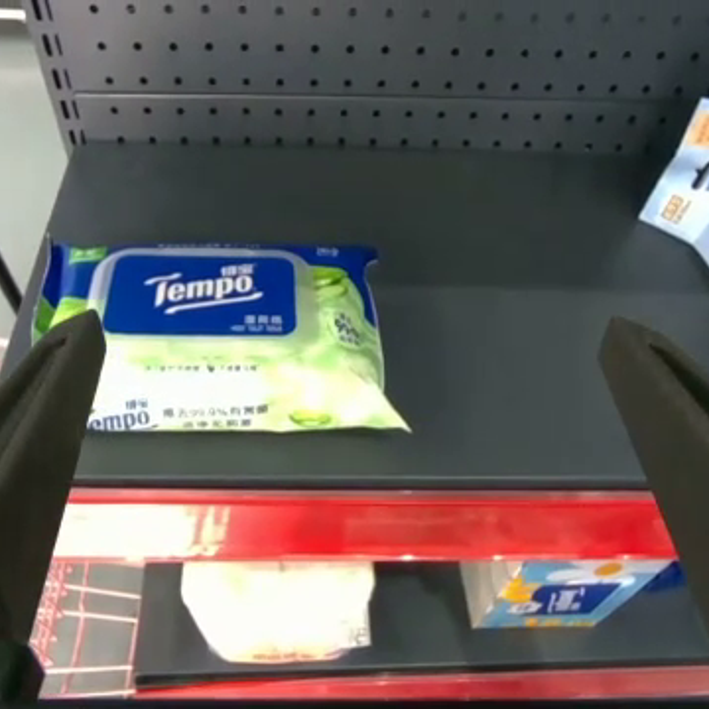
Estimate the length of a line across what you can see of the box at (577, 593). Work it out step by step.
Physical size ≈ 15.6 cm
Edges: (466, 595), (637, 592)
Apparent size = √((637 - 466)² + (595 - 592)²) = 171 px
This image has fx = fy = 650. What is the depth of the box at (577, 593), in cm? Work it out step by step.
Depth = focal length × physical size / apparent size = 650 × 15.6 / 171 = 59.3 cm
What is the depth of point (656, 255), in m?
0.44
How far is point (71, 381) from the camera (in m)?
0.11
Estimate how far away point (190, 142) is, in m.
0.50
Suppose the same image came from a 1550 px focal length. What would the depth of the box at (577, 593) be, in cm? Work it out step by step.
Depth = focal length × physical size / apparent size = 1550 × 15.6 / 171 = 141.4 cm
